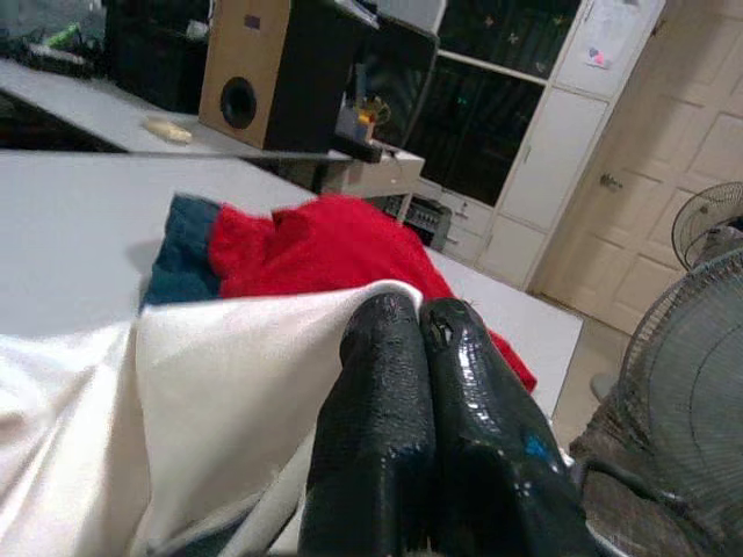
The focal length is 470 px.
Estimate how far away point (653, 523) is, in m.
0.785
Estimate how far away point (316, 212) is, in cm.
40.2
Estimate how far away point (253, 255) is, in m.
0.394
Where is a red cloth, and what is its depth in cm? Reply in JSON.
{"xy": [329, 244], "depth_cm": 37.8}
